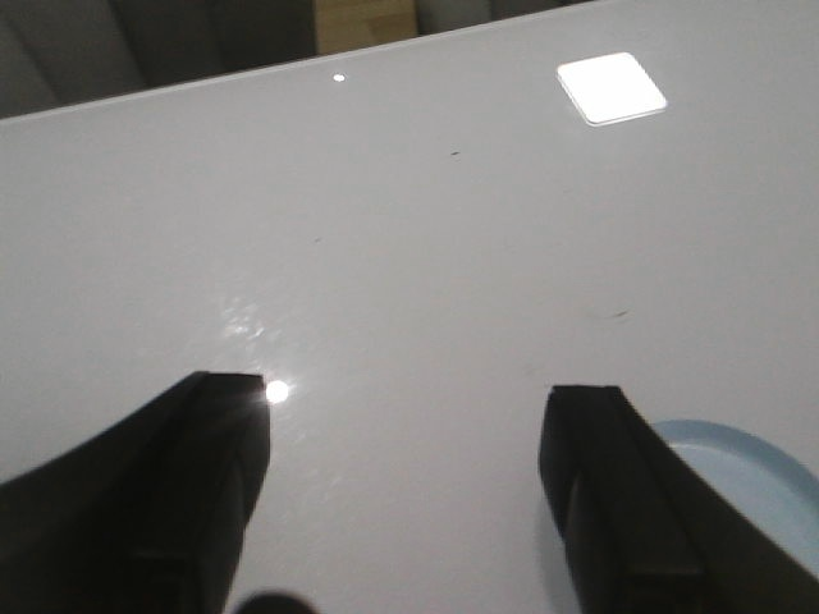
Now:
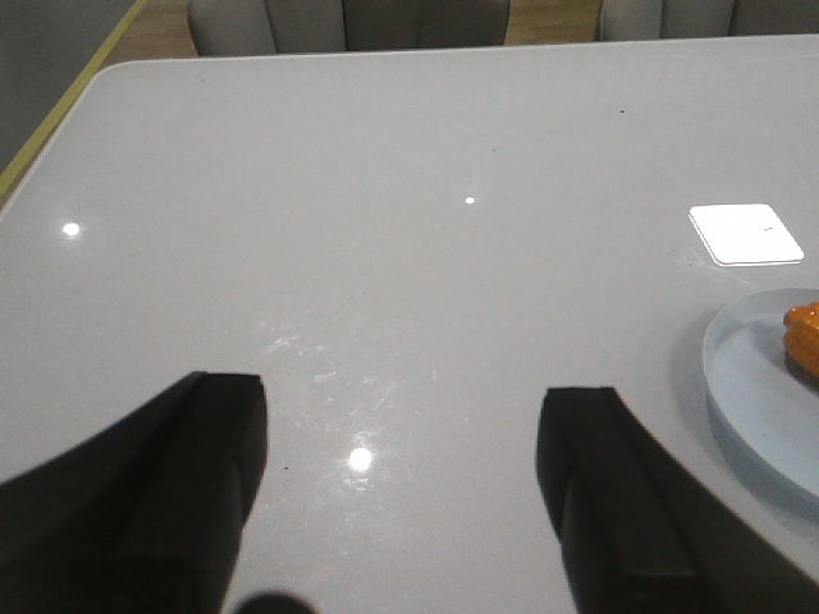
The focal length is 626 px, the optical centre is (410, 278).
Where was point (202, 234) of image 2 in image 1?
out of view
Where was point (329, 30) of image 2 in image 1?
[114, 33]
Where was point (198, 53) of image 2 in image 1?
out of view
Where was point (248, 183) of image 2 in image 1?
[30, 350]
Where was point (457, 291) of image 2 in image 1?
[300, 484]
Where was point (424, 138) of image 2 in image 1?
[242, 237]
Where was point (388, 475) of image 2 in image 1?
out of view
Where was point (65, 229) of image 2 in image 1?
out of view
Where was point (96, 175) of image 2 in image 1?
out of view
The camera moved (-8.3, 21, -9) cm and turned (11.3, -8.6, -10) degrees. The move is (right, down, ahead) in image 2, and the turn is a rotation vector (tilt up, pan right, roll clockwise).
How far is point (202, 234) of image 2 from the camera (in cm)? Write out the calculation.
In image 1: out of view, so can't triangulate
Estimated depth ~ 57.2 cm
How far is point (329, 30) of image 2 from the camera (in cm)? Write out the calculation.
In image 1: (114, 33)
Lens distortion: small
Corrected for the turn = (114, 33) rotated by (-11.3, 8.6, 10) degrees = (266, 141)
Disparity in y = 141 - 30 = 111 px
Pixels from centre = 141 - 278 = -137 px
Depth = (focal length * move down - pixels from centre * move ahead) / disparity = (626 * 21 - (-137) * (-9)) / 111 = (13146 - 1233) / 111 = 11913 / 111 = 107.3 cm
